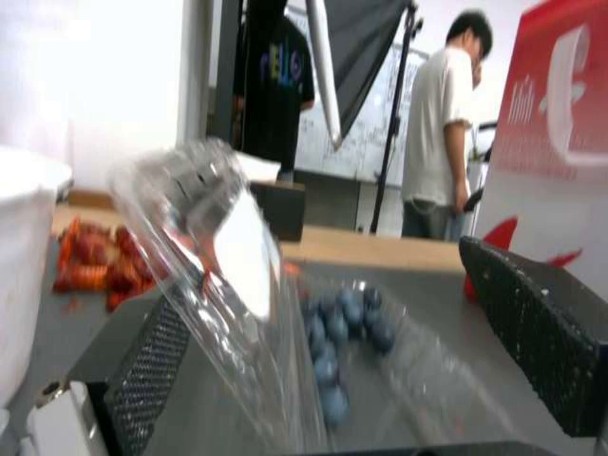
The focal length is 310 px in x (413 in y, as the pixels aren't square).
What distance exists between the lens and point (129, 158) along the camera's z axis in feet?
2.027

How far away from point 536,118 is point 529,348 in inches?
14.07

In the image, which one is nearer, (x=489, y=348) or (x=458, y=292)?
(x=489, y=348)

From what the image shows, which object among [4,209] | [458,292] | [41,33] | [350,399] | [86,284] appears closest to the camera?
[4,209]

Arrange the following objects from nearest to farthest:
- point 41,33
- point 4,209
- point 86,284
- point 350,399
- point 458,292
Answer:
point 4,209 < point 350,399 < point 86,284 < point 458,292 < point 41,33

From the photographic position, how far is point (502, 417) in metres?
0.216

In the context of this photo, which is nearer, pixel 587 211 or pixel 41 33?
pixel 587 211

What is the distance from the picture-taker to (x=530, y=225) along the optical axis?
0.358m

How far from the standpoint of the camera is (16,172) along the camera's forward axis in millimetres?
202

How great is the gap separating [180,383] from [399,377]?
0.531 feet

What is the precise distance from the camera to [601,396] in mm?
66

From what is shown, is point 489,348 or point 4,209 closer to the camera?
point 4,209

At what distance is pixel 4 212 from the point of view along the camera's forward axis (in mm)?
138

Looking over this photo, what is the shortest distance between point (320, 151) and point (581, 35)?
2.220 m

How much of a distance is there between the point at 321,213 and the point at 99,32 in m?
2.220

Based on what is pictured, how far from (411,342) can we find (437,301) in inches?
4.81

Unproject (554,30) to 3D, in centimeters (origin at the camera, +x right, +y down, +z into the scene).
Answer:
(26.2, -15.6, 31.8)

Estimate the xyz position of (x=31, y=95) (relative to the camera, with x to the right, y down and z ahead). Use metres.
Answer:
(-0.519, -0.191, 0.576)

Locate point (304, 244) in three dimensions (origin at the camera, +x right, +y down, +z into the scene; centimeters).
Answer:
(0.1, 2.1, 56.1)

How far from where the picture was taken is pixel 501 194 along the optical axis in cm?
39.6

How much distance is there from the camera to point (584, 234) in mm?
307

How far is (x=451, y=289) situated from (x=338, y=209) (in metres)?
2.321

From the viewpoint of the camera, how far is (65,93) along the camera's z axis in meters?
0.580
